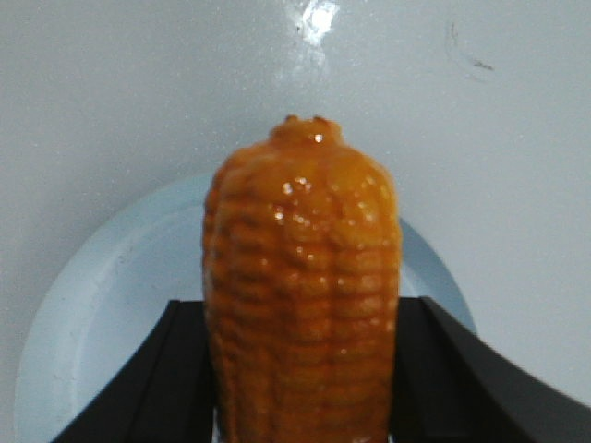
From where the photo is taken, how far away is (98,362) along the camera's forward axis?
18.9 cm

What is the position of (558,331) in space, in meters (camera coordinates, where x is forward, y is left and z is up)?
(0.210, -0.121, -0.055)

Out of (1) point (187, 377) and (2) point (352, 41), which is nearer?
(1) point (187, 377)

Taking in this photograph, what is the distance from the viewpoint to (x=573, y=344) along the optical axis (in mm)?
210

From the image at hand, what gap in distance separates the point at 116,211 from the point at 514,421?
6.69 inches

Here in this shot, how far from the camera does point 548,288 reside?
8.32 inches

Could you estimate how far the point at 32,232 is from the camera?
19.2 centimetres

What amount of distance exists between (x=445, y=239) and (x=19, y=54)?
204mm

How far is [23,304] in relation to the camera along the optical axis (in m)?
0.189

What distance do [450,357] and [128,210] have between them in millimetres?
148

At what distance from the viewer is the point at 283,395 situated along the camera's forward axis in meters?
0.085

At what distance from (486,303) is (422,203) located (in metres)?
0.053

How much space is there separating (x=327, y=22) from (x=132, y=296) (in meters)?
0.150

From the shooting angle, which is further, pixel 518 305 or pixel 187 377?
pixel 518 305

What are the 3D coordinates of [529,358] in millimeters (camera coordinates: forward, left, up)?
(207, -107, -67)

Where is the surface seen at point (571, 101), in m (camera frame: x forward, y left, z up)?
(0.220, -0.134, 0.052)

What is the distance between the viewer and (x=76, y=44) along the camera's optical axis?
0.200 metres

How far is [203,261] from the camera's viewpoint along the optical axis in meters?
0.094

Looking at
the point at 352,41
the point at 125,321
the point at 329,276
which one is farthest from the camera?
the point at 352,41

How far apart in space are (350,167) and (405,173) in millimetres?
129

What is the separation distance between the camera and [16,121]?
0.639 ft

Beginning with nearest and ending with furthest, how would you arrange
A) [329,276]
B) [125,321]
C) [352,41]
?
[329,276] → [125,321] → [352,41]

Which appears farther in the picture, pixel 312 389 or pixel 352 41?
pixel 352 41
